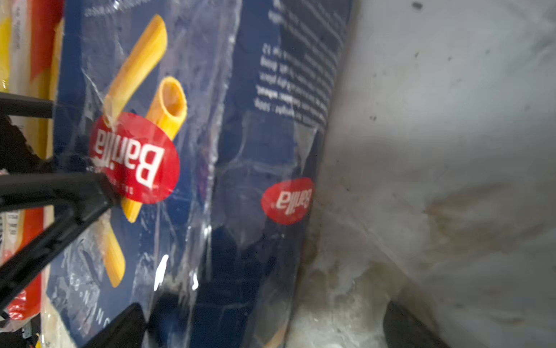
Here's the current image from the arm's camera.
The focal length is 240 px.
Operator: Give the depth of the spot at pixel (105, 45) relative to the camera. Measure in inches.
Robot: 4.7 in
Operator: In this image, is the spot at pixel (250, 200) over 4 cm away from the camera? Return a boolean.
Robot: True
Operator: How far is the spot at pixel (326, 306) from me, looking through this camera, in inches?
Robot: 4.7 in
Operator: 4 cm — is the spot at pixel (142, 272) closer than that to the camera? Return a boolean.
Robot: False
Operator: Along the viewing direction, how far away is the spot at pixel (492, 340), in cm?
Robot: 8.8 cm
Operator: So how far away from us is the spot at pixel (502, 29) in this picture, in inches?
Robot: 3.5 in
